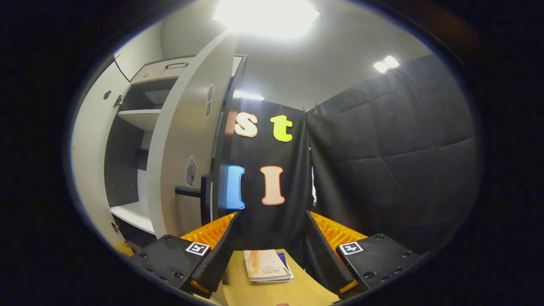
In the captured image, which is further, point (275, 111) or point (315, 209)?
point (275, 111)

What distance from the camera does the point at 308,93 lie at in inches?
47.71

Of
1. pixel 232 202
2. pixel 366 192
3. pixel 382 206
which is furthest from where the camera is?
pixel 232 202

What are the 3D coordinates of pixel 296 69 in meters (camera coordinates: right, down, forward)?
(0.250, -1.010, 1.110)

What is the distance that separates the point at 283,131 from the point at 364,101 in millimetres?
691

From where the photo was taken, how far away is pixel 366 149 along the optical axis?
2.055 feet

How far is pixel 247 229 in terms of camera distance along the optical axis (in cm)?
80.1

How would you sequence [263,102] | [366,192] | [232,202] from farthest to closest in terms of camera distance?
1. [263,102]
2. [232,202]
3. [366,192]

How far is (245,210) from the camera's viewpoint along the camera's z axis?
0.82 m

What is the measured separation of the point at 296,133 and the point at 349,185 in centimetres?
67.1

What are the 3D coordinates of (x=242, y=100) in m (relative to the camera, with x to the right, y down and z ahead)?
(-0.250, -0.541, 1.039)

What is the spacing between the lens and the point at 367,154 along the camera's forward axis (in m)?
0.61

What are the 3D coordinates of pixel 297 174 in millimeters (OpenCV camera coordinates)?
(194, 157, 1036)

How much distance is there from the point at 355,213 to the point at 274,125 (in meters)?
0.94

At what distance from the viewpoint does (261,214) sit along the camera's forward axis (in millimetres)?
860

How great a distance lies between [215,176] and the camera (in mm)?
303

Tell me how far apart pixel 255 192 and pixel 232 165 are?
0.847 ft

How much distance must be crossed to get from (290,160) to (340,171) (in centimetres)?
40.0

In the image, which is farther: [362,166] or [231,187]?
[231,187]

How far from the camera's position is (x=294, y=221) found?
94.5 centimetres

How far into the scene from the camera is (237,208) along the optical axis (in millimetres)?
762

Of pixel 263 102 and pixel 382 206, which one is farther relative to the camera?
pixel 263 102

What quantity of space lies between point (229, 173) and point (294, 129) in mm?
704
